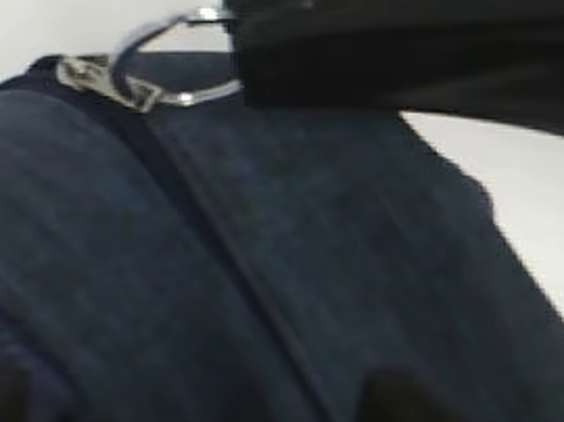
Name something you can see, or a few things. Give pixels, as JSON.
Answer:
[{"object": "ring", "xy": [161, 42]}]

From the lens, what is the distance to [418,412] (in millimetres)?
107

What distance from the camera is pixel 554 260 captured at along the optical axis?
0.344m

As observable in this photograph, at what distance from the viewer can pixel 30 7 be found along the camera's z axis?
0.362 metres

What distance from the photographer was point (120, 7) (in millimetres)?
370
